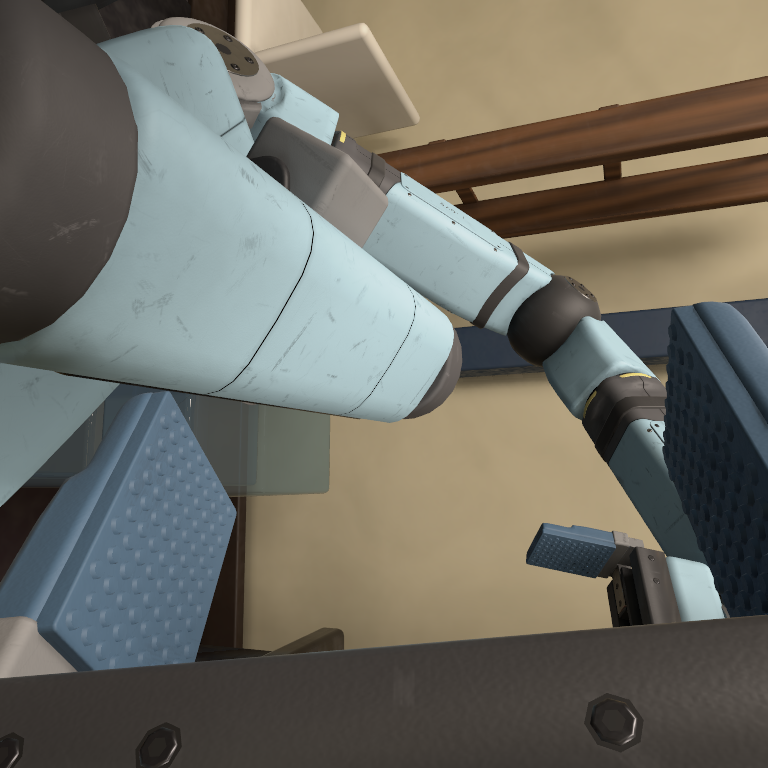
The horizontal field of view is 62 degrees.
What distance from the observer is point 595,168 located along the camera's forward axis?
1.921 m

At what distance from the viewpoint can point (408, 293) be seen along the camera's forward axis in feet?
1.106

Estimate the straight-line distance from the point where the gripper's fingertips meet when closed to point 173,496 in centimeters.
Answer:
5.1

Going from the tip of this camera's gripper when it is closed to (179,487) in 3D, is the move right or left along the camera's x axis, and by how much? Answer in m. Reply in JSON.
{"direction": "left", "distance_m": 0.048}

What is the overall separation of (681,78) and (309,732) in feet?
7.252

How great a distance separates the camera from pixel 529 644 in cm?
6.3

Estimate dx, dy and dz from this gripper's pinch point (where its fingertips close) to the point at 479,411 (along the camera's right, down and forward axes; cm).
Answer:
(28.2, 7.5, 181.2)

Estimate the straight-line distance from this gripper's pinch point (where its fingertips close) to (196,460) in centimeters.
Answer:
4.8

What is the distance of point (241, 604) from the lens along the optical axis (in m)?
2.114

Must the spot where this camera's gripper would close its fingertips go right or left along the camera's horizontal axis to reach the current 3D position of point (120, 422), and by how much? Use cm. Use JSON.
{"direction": "left", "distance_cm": 5.7}

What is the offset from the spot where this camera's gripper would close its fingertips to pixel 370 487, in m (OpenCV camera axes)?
(-0.051, 0.320, 1.902)

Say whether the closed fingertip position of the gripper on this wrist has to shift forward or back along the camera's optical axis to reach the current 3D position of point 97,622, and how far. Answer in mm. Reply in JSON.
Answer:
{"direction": "back", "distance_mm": 35}

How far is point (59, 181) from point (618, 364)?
0.544m

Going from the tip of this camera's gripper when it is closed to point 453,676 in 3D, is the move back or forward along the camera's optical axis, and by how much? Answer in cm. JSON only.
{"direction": "back", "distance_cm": 6.9}

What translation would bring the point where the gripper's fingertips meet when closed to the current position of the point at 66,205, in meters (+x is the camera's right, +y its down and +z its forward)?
(-0.076, -0.046, 0.006)

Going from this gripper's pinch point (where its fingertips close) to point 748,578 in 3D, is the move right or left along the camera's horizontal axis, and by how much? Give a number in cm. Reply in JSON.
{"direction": "right", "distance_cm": 4.5}

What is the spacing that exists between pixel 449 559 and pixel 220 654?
82.6 centimetres

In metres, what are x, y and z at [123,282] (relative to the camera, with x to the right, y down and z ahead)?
(-0.068, -0.027, 0.168)

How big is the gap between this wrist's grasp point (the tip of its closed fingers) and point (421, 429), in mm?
1877

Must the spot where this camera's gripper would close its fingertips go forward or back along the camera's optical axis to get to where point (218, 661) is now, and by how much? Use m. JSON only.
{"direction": "back", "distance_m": 0.061}
